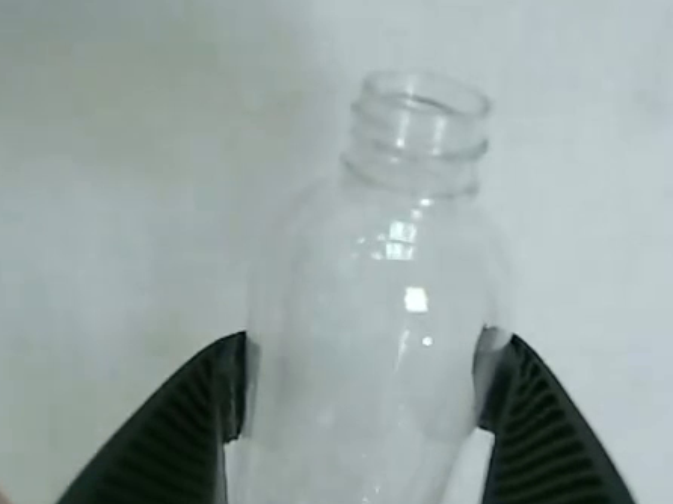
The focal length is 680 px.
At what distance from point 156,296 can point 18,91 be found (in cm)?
6.2

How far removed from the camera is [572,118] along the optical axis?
174mm

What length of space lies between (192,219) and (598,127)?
11.0cm

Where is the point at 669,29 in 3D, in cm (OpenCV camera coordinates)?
(8.2, -5.5, 16.6)

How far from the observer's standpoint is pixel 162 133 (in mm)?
180

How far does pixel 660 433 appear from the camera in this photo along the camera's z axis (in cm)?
20.2

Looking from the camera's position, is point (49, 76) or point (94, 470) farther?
point (49, 76)

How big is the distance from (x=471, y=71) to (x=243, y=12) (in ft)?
0.189

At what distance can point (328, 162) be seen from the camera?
0.591 feet

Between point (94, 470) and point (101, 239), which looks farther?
point (101, 239)

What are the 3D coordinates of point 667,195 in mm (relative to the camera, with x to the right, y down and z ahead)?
(89, -15, 179)

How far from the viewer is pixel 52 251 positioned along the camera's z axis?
0.626 feet

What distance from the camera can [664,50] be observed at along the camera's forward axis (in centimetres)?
16.7

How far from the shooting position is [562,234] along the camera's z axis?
7.23 inches

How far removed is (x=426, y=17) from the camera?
168 mm

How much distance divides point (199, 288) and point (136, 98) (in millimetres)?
53

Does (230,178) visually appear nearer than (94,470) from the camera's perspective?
No

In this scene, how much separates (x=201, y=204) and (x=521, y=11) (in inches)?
3.74

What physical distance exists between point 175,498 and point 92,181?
11.4 centimetres

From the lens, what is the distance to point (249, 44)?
0.565 ft

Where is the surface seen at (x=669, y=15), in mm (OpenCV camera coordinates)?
(81, -58, 165)
